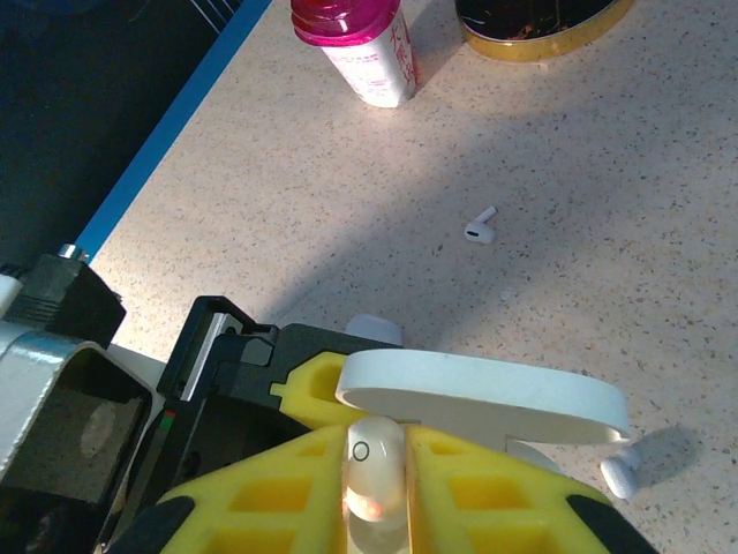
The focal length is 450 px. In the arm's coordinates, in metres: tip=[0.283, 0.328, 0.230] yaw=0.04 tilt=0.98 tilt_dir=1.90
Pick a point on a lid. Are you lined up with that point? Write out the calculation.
Lid: pixel (486, 397)
Where the gripper would land, going straight down: (377, 449)
Error right in the picture ≈ 0.025 m
Error up in the picture ≈ 0.007 m
Picture right, in the arm's axes = (cos(yaw), sin(yaw)) = (cos(0.04), sin(0.04)) = (0.999, 0.040)
Picture up, in the arm's axes = (-sin(yaw), cos(yaw)) = (-0.040, 0.999)
Move = error right · picture right + error up · picture up = 0.025 · (0.999, 0.040) + 0.007 · (-0.040, 0.999) = (0.025, 0.008) m
Goal = tip + move = (0.283, 0.328) + (0.025, 0.008) = (0.308, 0.336) m
Length of the move = √(0.025² + 0.008²) = 0.026 m
Lined up (within 0.02 m)? 0.026 ≥ 0.02, so no
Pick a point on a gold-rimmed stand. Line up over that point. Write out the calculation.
Gold-rimmed stand: pixel (543, 22)
Where the gripper would land, going straight down: (377, 449)
Error right in the picture ≈ 0.077 m
Error up in the picture ≈ 0.345 m
Picture right, in the arm's axes = (cos(yaw), sin(yaw)) = (cos(0.04), sin(0.04)) = (0.999, 0.040)
Picture up, in the arm's axes = (-sin(yaw), cos(yaw)) = (-0.040, 0.999)
Move = error right · picture right + error up · picture up = 0.077 · (0.999, 0.040) + 0.345 · (-0.040, 0.999) = (0.063, 0.348) m
Goal = tip + move = (0.283, 0.328) + (0.063, 0.348) = (0.346, 0.676) m
Length of the move = √(0.063² + 0.348²) = 0.354 m
Lined up before the move (within 0.02 m)? 0.354 ≥ 0.02, so no
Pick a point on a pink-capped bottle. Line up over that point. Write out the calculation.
Pink-capped bottle: pixel (356, 42)
Where the gripper would land, going straight down: (377, 449)
Error right in the picture ≈ -0.061 m
Error up in the picture ≈ 0.310 m
Picture right, in the arm's axes = (cos(yaw), sin(yaw)) = (cos(0.04), sin(0.04)) = (0.999, 0.040)
Picture up, in the arm's axes = (-sin(yaw), cos(yaw)) = (-0.040, 0.999)
Move = error right · picture right + error up · picture up = -0.061 · (0.999, 0.040) + 0.310 · (-0.040, 0.999) = (-0.073, 0.307) m
Goal = tip + move = (0.283, 0.328) + (-0.073, 0.307) = (0.210, 0.635) m
Length of the move = √((-0.073)² + 0.307²) = 0.316 m
Lined up before the move (within 0.02 m)? 0.316 ≥ 0.02, so no
